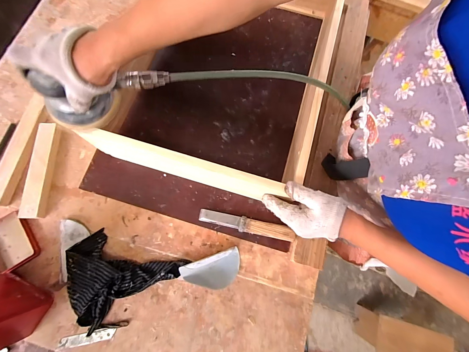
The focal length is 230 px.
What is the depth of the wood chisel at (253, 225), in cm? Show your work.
Edge pixels: (199, 215), (294, 234)
Actual size: about 19.9 cm
Size in pixels = sqrt((294 - 199)^2 + (234 - 215)^2) = 97 px
Depth = focal length * actual size / size in pixels = 230 * 19.9 / 97 = 47.2 cm
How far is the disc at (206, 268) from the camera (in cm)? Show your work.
Edge pixels: (178, 278), (239, 255)
Actual size: about 12.5 cm
Size in pixels = sqrt((239 - 178)^2 + (278 - 255)^2) = 65 px
Depth = focal length * actual size / size in pixels = 230 * 12.5 / 65 = 44.2 cm
